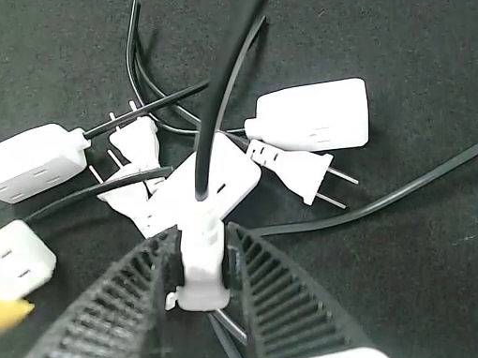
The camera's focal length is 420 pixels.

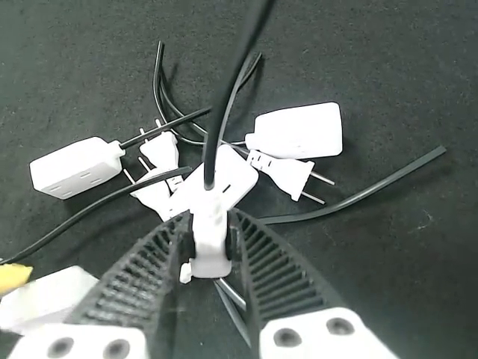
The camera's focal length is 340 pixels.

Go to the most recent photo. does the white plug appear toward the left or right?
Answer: left
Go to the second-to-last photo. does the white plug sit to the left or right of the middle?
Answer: right
